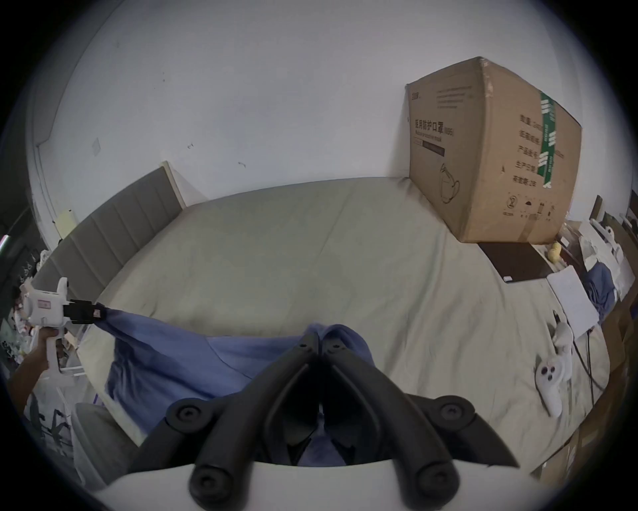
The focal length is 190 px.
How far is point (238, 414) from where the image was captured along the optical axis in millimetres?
43

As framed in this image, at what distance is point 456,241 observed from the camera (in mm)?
444

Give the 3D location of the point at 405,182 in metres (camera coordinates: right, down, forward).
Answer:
(0.425, -0.362, 0.823)

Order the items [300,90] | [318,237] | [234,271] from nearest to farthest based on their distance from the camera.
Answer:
1. [234,271]
2. [318,237]
3. [300,90]

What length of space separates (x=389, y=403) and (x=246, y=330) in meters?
0.342

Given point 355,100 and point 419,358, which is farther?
point 355,100

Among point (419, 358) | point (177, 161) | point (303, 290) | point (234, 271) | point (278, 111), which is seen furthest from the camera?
point (177, 161)

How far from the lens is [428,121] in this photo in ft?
1.692

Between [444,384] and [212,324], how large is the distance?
17.56 inches

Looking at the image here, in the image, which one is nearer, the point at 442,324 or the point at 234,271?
the point at 442,324

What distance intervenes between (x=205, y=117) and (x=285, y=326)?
1183 mm

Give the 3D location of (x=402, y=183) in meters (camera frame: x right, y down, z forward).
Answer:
(0.405, -0.351, 0.815)

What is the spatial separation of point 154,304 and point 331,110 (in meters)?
1.069

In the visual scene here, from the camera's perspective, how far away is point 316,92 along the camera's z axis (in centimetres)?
69.0

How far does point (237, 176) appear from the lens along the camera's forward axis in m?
1.015

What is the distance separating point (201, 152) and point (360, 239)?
110.6cm

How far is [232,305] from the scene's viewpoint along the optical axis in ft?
1.260

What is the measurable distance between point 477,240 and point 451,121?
35.9cm

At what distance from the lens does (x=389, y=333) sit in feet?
0.947

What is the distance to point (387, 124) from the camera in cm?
75.3

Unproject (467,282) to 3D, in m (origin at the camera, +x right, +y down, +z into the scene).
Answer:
(0.328, 0.058, 0.331)

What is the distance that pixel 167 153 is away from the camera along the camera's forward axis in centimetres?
90.2

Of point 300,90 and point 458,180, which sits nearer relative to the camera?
point 458,180
